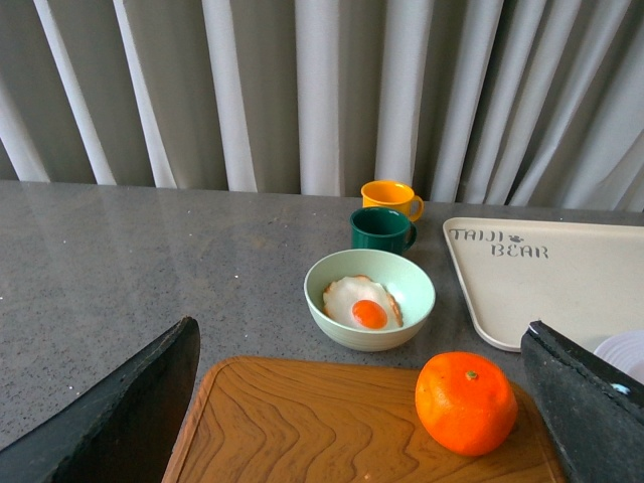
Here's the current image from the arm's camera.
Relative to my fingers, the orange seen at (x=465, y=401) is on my right.
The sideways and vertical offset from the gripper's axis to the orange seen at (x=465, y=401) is 9.0 cm right and 16.0 cm down.
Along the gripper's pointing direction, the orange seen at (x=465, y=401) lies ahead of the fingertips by 10.7 cm.
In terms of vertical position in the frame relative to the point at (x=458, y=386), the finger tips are further up.
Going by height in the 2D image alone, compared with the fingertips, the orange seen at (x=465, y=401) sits lower.
